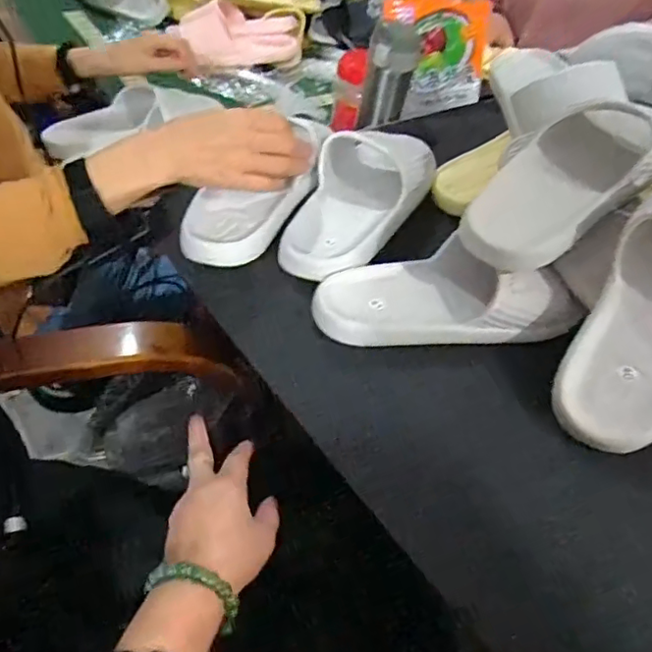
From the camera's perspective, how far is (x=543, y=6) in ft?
4.17

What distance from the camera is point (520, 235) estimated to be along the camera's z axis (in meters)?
0.47

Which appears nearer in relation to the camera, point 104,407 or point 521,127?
point 521,127

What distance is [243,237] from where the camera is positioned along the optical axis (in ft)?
1.80

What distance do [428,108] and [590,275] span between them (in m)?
0.52

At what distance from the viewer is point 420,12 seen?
80.5cm

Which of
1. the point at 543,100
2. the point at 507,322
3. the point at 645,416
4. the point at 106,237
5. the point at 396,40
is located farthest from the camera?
the point at 106,237

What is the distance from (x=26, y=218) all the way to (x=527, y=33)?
1214 millimetres

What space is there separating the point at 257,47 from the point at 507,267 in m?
0.84

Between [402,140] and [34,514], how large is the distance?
0.52m

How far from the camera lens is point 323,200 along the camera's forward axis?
60.1 cm

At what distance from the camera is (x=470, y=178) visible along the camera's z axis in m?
0.60

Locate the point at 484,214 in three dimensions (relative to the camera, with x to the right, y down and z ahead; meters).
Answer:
(0.129, -0.091, 0.468)

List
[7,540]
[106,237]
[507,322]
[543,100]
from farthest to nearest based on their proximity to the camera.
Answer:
1. [106,237]
2. [543,100]
3. [7,540]
4. [507,322]

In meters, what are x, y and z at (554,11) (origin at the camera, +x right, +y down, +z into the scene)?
(0.501, -0.691, 1.264)

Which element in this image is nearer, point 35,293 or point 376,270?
point 376,270

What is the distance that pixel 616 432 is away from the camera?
0.41 m

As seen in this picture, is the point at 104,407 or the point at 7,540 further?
the point at 104,407

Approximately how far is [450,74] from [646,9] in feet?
1.93

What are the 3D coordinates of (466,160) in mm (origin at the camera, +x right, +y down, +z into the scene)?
(150, -176, 612)

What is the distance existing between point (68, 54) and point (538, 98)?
2.299 ft

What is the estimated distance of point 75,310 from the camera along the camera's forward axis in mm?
799

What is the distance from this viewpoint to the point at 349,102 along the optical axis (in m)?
0.88
